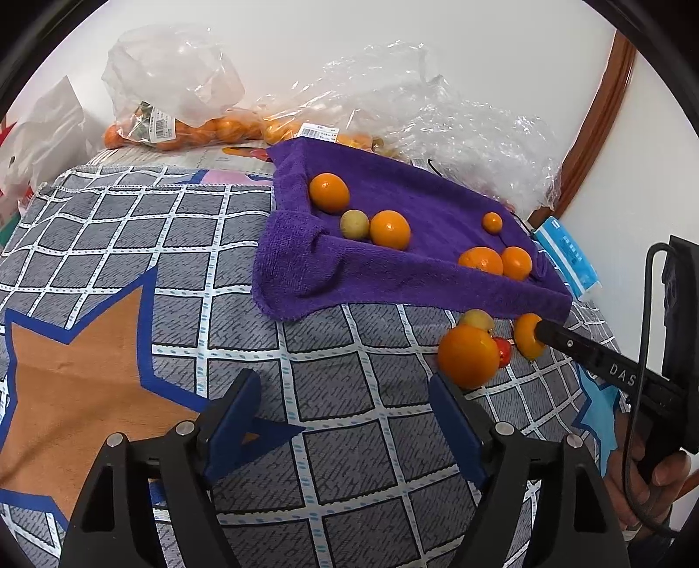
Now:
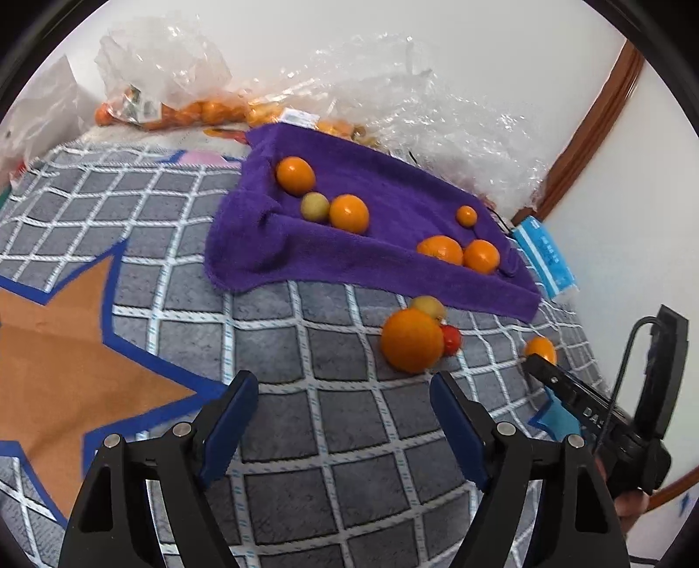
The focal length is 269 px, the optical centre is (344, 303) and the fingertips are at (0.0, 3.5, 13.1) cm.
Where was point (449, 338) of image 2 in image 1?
[501, 350]
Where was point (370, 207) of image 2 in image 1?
[408, 221]
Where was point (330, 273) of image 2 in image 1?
[380, 294]
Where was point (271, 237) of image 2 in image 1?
[322, 260]
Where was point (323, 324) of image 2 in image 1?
[382, 348]
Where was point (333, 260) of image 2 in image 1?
[382, 279]
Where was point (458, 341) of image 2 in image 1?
[509, 352]
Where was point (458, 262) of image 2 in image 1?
[499, 272]
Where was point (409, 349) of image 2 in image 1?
[467, 366]
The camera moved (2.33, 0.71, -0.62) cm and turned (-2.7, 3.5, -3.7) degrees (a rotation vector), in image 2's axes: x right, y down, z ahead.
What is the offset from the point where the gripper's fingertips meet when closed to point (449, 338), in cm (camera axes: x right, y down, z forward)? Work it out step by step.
In image 1: (501, 350)
Lens distortion: too large to triangulate
Depth: about 17.3 cm
Right of the camera: about 7.2 cm
Down from the camera: about 2.4 cm
From the fingertips = (right, down, depth) - fingertips = (7.2, 2.4, 17.3) - (0.0, 3.5, 13.1) = (7.2, -1.1, 4.2) cm
Between the fingers? no
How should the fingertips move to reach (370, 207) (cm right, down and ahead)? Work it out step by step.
In image 1: (408, 221)
Lens distortion: too large to triangulate
Depth: about 26.5 cm
Right of the camera: about 2.6 cm
Down from the camera: about -10.0 cm
From the fingertips = (right, down, depth) - fingertips = (2.6, -10.0, 26.5) - (0.0, 3.5, 13.1) = (2.6, -13.5, 13.4) cm
Between the fingers? no
